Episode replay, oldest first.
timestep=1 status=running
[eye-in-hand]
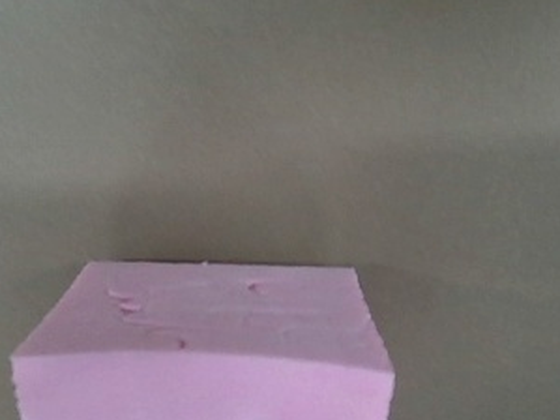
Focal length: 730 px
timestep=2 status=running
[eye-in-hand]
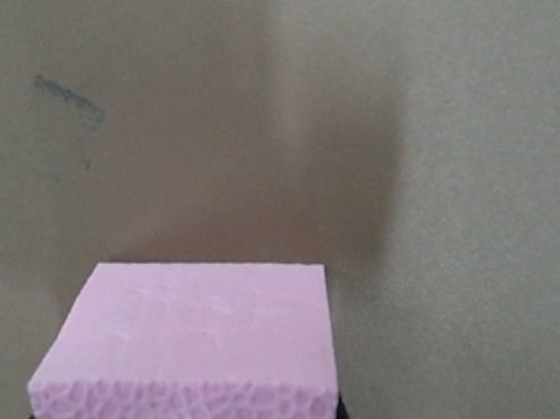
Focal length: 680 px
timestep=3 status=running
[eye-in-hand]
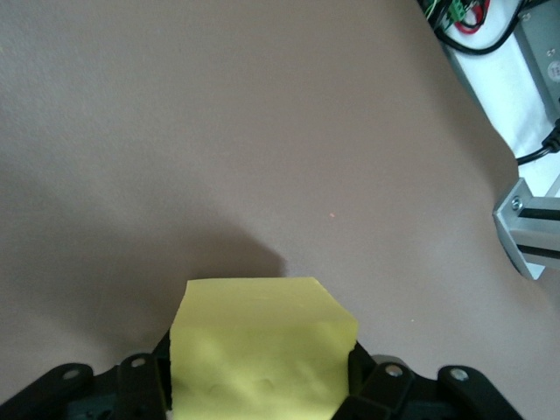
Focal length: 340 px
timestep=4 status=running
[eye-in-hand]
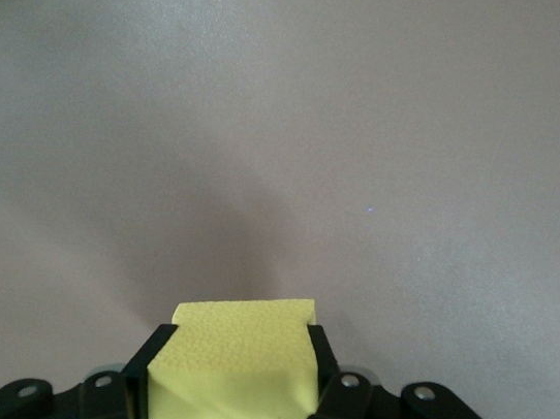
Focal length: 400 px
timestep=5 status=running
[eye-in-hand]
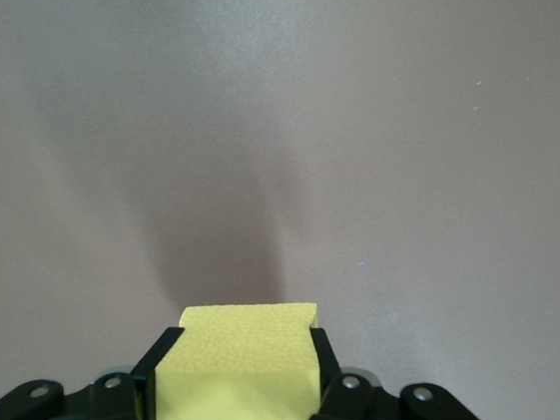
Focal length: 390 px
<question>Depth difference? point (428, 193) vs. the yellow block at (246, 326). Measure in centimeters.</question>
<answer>8.6</answer>
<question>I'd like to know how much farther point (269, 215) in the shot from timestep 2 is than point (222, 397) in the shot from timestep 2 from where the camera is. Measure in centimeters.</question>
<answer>5.6</answer>
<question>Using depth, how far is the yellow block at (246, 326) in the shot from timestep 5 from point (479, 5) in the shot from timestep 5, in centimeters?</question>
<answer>22.5</answer>
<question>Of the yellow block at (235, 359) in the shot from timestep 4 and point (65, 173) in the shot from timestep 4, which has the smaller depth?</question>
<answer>yellow block at (235, 359) in the shot from timestep 4</answer>
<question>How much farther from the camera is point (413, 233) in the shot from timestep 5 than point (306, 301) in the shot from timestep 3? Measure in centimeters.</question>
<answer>10.5</answer>
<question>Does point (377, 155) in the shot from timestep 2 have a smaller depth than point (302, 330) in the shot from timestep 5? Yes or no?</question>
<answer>no</answer>
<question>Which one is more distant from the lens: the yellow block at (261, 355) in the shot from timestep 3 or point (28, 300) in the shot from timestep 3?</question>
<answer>point (28, 300) in the shot from timestep 3</answer>
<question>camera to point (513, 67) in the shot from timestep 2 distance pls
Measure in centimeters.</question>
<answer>16.4</answer>
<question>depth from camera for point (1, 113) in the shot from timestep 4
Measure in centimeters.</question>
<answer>22.5</answer>
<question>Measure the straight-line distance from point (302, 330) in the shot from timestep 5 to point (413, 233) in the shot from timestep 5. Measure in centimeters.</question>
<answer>12.1</answer>
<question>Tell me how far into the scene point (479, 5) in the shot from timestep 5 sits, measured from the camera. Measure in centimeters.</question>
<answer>23.0</answer>
